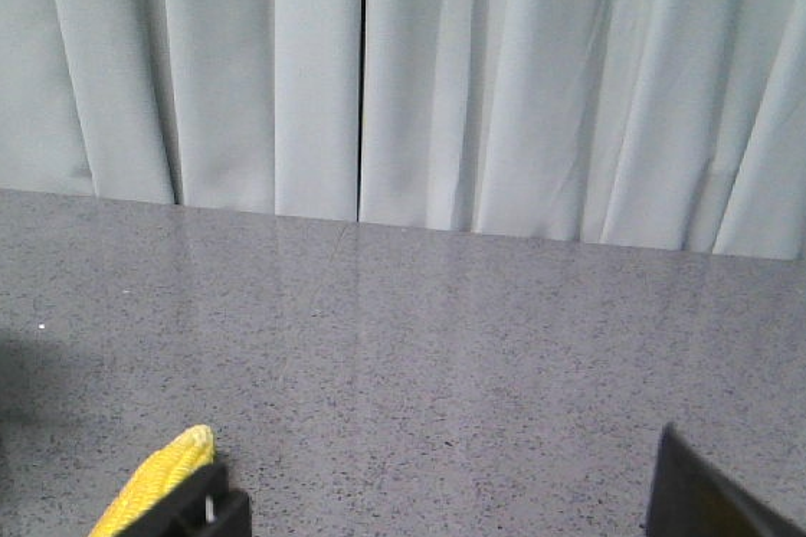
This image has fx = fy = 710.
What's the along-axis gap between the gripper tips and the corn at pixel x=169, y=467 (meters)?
Roughly 0.218 m.
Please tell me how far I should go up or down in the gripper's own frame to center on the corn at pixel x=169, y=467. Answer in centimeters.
Down by 13.2 cm.
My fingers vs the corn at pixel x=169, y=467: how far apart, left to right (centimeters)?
Left by 14.0 cm.
